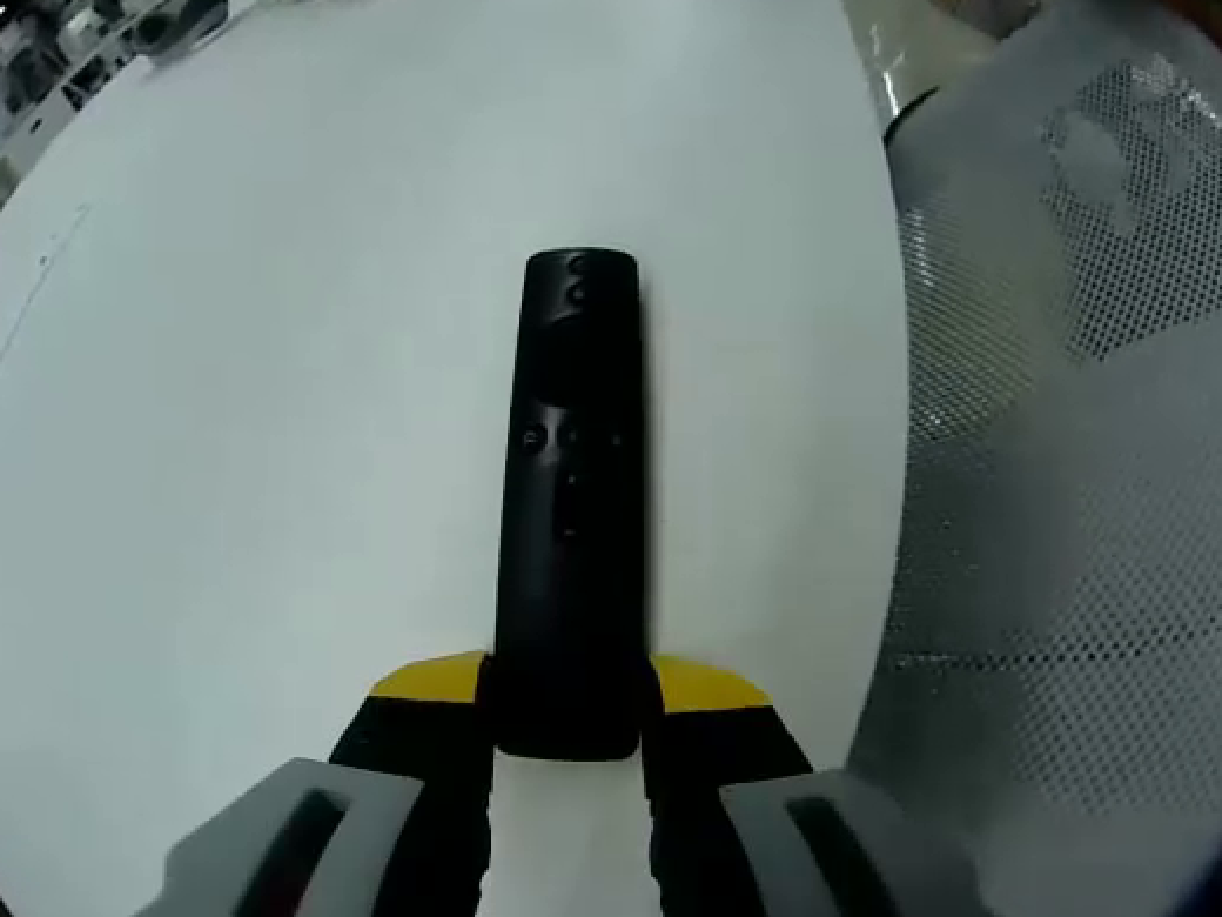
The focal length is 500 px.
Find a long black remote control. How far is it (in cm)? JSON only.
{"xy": [565, 675], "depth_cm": 10.1}
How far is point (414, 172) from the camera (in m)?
0.196
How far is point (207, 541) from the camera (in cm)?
13.5
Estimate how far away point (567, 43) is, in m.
0.243
